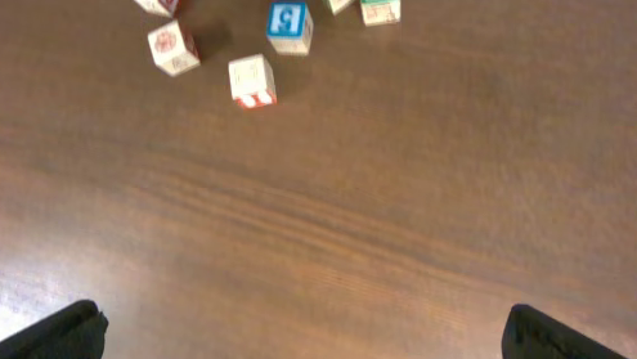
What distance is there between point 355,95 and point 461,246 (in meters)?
0.14

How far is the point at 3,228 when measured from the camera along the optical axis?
0.39 m

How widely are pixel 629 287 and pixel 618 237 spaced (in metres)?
0.03

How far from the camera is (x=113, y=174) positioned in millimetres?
379

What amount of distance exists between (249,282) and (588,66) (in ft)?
1.03

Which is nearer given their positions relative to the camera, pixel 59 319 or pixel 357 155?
pixel 59 319

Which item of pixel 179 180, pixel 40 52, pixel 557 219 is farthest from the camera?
pixel 40 52

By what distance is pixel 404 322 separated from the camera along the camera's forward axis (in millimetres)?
318

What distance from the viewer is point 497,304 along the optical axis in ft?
1.01

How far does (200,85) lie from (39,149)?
0.585 ft

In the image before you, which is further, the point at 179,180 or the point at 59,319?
the point at 179,180

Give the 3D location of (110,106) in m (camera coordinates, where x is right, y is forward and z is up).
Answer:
(-0.200, 0.390, 0.071)

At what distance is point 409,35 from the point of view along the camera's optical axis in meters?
0.35

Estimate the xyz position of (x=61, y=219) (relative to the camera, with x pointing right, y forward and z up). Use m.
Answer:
(-0.243, 0.382, -0.038)

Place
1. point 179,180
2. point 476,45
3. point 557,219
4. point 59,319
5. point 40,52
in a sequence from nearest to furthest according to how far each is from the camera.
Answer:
point 59,319 → point 557,219 → point 476,45 → point 179,180 → point 40,52

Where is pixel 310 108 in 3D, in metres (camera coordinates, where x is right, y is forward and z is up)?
(-0.007, 0.354, 0.060)

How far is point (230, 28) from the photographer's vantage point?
378mm

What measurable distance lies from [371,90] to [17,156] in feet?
1.16

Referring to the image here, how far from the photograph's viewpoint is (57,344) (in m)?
0.08

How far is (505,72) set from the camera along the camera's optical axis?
330mm

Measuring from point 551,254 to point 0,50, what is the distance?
554mm

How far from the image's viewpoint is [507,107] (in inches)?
12.83
